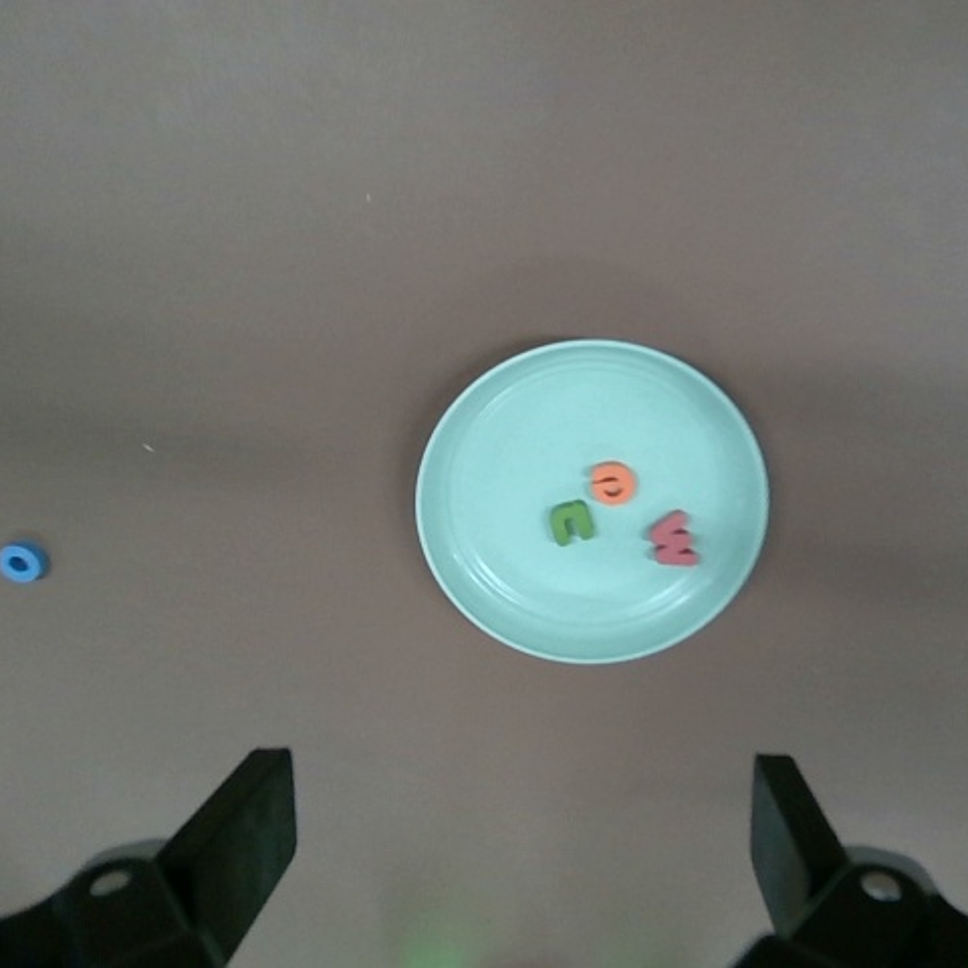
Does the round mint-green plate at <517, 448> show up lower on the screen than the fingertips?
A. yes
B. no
B
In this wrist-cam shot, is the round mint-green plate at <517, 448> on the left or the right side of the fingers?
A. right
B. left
B
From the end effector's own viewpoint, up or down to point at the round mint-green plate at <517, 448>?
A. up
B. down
A
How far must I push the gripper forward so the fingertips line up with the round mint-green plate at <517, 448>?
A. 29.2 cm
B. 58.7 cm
A
